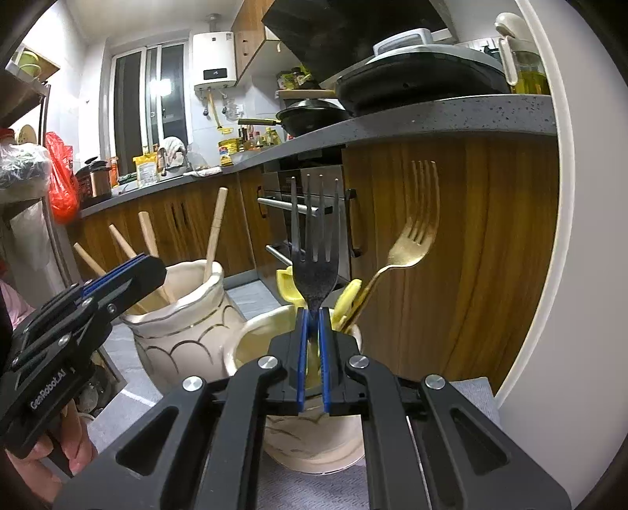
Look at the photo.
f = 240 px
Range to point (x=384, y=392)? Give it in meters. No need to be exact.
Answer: 0.06 meters
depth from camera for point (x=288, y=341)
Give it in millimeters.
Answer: 95 millimeters
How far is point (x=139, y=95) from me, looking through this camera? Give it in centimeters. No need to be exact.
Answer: 133 centimeters
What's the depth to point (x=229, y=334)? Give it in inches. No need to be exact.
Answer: 6 inches
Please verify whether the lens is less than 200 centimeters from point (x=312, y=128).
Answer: Yes
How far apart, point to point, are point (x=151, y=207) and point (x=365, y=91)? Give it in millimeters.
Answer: 1336 millimeters
